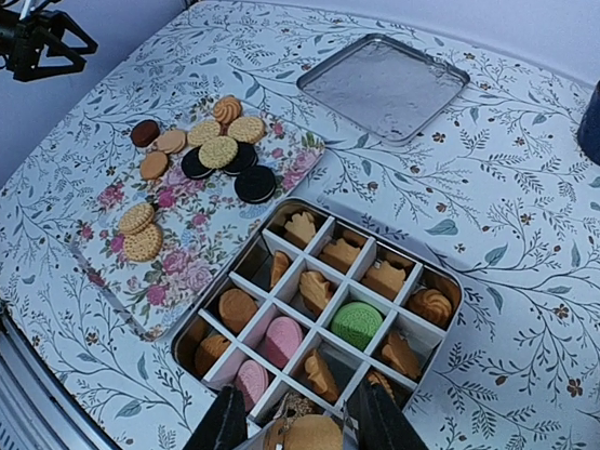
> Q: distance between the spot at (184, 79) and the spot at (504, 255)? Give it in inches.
about 20.7 inches
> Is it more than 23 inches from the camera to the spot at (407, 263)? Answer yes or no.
no
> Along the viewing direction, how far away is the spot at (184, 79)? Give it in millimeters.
about 552 millimeters
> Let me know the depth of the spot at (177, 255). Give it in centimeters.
about 38.0 centimeters
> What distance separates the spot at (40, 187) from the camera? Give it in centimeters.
about 48.4 centimeters
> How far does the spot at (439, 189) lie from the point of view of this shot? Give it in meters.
about 0.377 meters
